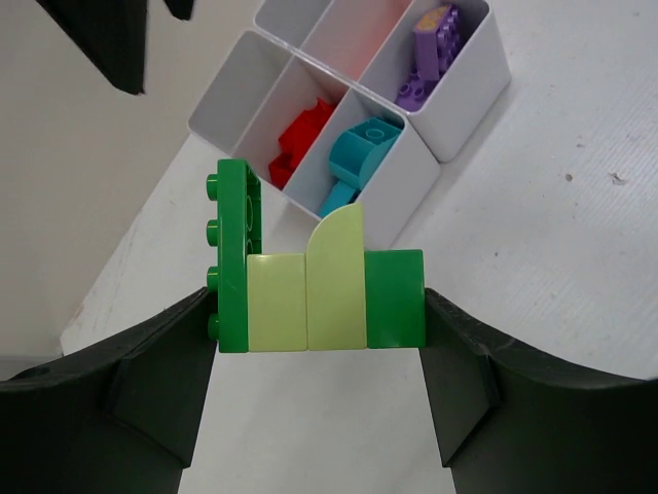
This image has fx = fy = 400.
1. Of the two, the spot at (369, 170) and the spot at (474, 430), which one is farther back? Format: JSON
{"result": "spot at (369, 170)"}
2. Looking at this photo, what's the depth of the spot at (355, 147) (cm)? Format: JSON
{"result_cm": 27.9}
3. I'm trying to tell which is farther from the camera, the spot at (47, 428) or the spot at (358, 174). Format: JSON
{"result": "spot at (358, 174)"}
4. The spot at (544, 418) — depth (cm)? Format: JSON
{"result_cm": 5.8}
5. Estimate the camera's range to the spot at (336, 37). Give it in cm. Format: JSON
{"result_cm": 31.3}
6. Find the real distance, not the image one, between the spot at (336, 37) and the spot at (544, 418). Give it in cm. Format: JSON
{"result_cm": 32.0}
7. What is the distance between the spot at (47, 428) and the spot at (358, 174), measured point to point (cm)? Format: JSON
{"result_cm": 24.1}
